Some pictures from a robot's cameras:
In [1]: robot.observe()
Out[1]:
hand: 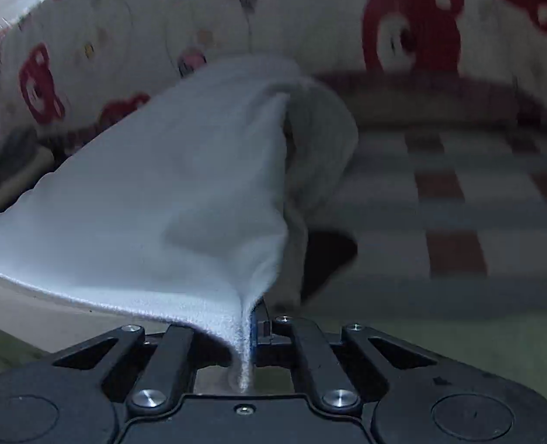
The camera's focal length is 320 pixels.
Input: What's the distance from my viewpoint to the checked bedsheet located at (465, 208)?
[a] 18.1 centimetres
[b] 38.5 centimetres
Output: b
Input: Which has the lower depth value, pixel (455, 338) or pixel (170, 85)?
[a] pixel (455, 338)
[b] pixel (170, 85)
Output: a
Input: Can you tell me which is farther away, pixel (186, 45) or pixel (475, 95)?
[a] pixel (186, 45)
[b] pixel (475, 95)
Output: a
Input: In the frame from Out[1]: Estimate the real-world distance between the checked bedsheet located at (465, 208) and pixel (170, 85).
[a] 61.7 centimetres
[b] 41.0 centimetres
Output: a
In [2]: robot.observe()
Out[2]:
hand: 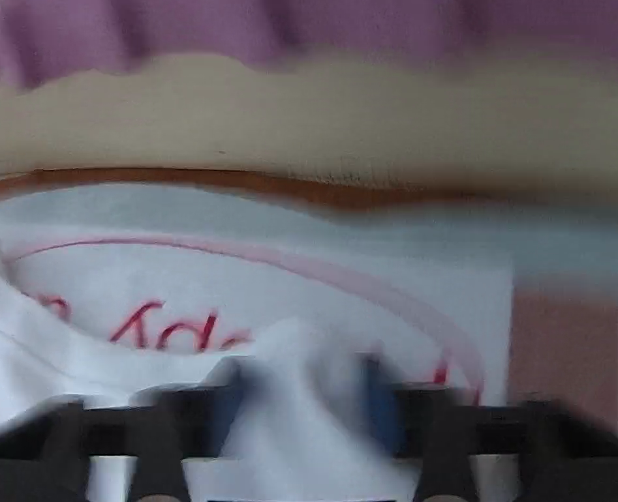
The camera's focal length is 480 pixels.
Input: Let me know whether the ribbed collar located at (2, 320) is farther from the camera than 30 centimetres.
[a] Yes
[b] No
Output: b
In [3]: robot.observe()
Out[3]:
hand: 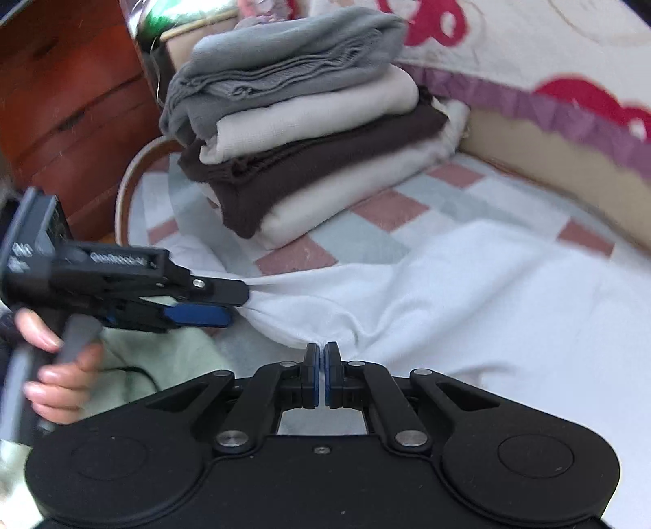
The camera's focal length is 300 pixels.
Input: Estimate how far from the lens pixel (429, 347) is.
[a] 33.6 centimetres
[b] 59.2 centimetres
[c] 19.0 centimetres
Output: c
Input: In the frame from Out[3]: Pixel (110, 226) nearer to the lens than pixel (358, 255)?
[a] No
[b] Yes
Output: a
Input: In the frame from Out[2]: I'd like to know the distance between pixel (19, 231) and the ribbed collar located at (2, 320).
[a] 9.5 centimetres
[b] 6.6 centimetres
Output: b
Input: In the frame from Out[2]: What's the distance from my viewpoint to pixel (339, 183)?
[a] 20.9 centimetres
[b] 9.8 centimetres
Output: a
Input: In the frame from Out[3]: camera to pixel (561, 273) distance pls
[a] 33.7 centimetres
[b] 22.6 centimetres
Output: b
